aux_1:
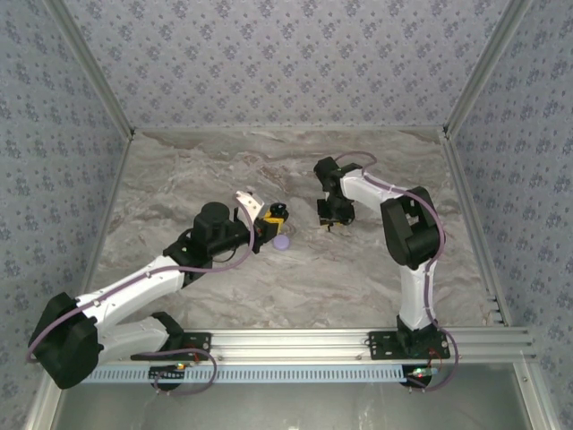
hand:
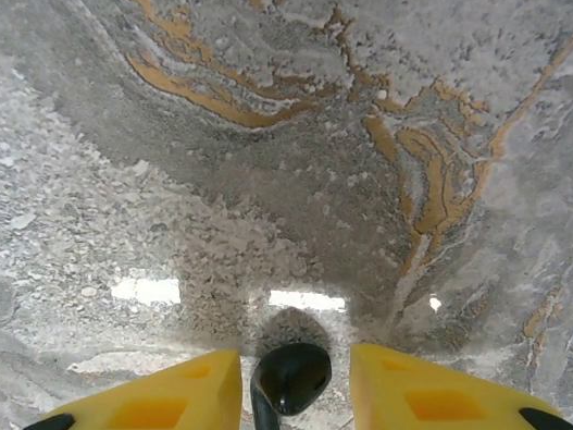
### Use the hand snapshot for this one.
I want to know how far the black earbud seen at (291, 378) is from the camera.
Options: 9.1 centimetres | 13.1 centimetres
9.1 centimetres

